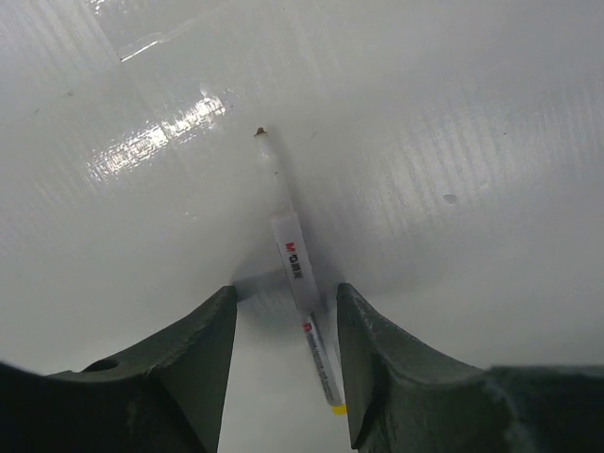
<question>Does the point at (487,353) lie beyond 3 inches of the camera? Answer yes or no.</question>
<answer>yes</answer>
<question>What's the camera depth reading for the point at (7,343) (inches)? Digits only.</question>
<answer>6.4</answer>
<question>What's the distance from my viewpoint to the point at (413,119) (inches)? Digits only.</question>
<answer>4.8</answer>
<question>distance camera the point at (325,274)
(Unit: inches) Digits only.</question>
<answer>5.8</answer>
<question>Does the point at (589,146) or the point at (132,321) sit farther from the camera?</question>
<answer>point at (132,321)</answer>
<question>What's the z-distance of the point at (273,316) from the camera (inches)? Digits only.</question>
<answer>6.1</answer>
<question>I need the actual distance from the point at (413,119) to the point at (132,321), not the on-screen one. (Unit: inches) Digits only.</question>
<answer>5.5</answer>
